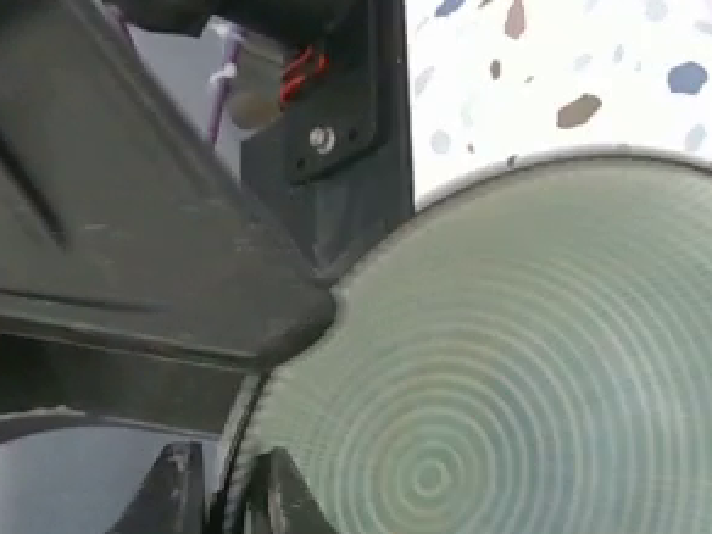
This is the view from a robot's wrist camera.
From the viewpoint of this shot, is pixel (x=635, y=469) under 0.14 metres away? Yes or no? no
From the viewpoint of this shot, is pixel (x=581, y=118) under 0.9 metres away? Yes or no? yes
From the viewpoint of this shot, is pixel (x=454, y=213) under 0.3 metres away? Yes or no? yes
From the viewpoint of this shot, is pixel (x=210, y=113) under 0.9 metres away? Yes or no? yes
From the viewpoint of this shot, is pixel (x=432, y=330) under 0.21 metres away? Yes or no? yes
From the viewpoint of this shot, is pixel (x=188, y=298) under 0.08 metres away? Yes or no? no
